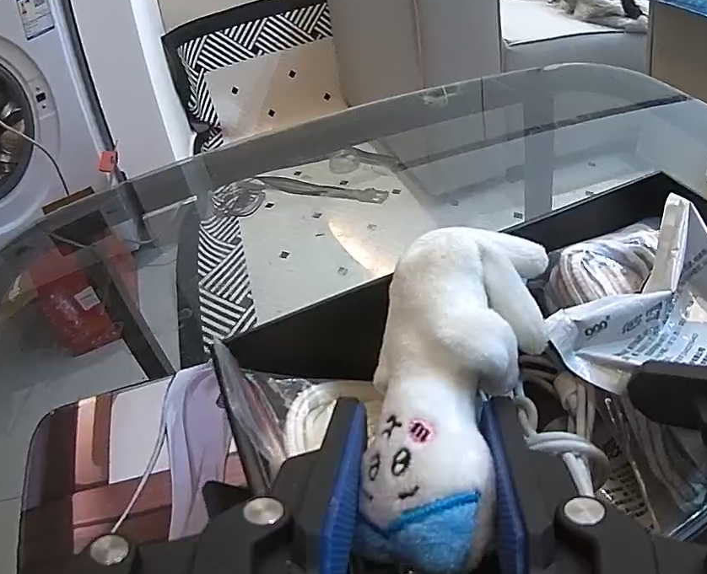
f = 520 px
(1) Using depth, how far is the plush toy at 461,343 from pixel 339,157? Report lengths in centimeters. Tell me briefly.
Solution: 36.5 centimeters
(2) Report the depth value at the plush toy at 461,343. Report lengths in centimeters. Tell me briefly.
Solution: It's roughly 11.0 centimeters from the lens.
(3) Let me know the depth of pixel 695,75. Report lengths in centimeters. Tell me briefly.
Solution: I'd estimate 69.3 centimeters.
